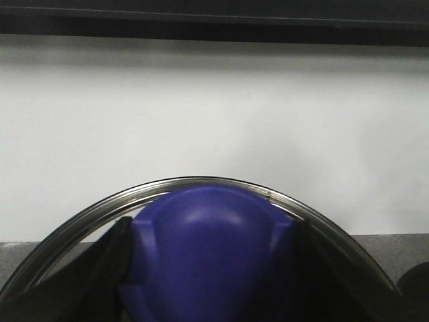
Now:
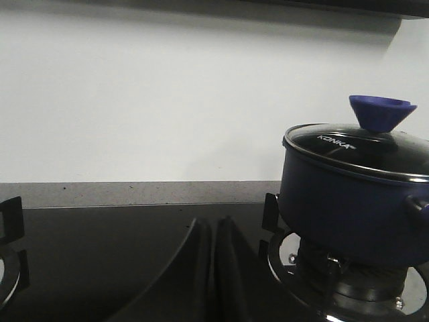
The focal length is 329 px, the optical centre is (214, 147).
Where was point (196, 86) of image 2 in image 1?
[259, 139]
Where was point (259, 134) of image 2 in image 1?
[335, 189]
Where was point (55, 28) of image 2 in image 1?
[87, 84]
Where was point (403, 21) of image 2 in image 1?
out of view
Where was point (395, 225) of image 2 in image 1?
out of view
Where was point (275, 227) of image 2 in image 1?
out of view
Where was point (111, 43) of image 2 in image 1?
[155, 98]
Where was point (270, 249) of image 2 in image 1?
out of view
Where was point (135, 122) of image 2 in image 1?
hidden
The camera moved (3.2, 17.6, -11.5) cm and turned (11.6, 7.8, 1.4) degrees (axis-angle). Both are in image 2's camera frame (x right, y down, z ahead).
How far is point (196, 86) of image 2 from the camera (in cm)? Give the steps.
Same point in image 1: (259, 139)
Lens distortion: small
With the camera's turn undone = (259, 139) rotated by (-11.6, -7.8, -1.4) degrees = (215, 206)
Disparity in y = 206 - 86 = 120 px
Pixels from centre = 206 - 147 = 59 px
Depth = (focal length * move down - pixels from centre * move ahead) / disparity = (329 * 17.6 - 59 * (-11.5)) / 120 = (5790.4 - (-678.5)) / 120 = 6468.9 / 120 = 53.9 cm
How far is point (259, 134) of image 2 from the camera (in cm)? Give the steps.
Same point in image 1: (335, 189)
Lens distortion: small
With the camera's turn undone = (335, 189) rotated by (-11.6, -7.8, -1.4) degrees = (292, 254)
Disparity in y = 254 - 134 = 120 px
Pixels from centre = 254 - 147 = 107 px
Depth = (focal length * move down - pixels from centre * move ahead) / disparity = (329 * 17.6 - 107 * (-11.5)) / 120 = (5790.4 - (-1230.5)) / 120 = 7020.9 / 120 = 58.5 cm
